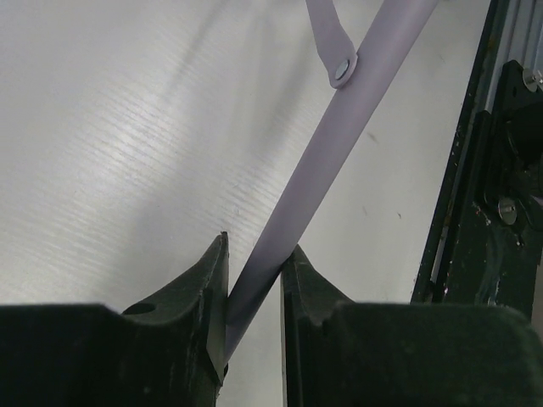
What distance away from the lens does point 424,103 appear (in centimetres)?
30.3

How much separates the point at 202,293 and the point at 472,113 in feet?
1.170

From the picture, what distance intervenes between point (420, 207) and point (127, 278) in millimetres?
230

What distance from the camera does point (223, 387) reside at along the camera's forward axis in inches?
7.30

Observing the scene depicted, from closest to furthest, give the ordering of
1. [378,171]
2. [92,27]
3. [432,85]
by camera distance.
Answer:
1. [92,27]
2. [378,171]
3. [432,85]

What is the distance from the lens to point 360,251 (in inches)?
9.58

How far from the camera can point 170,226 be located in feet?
0.609

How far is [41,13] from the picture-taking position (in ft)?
0.564

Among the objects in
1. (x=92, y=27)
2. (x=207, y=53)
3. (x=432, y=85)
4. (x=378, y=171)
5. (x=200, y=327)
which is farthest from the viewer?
(x=432, y=85)

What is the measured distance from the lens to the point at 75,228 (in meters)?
0.165

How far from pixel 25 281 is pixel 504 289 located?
37.5 cm

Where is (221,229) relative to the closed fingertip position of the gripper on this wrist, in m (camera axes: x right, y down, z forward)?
(-0.025, -0.006, 0.049)

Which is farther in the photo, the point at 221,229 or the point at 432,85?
the point at 432,85

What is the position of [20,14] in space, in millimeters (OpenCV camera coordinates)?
(-128, -98, 167)

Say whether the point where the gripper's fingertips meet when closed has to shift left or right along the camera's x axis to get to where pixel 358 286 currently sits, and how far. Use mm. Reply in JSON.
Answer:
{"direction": "right", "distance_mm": 67}

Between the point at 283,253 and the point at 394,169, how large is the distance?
19.1 centimetres

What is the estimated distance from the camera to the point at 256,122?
22.0cm

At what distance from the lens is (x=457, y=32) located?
0.346 m

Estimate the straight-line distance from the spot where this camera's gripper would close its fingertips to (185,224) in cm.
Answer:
6.0

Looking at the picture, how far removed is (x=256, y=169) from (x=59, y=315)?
18.5 cm

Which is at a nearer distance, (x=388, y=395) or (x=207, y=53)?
(x=388, y=395)

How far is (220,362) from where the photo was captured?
0.351 ft

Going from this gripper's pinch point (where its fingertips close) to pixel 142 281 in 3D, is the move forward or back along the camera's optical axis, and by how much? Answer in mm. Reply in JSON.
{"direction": "forward", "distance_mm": 26}

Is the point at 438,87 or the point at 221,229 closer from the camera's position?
the point at 221,229

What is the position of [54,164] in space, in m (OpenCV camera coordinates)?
(-0.110, -0.022, 0.164)

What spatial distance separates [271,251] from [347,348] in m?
0.075

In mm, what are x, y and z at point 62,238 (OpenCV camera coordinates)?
(-104, 15, 161)
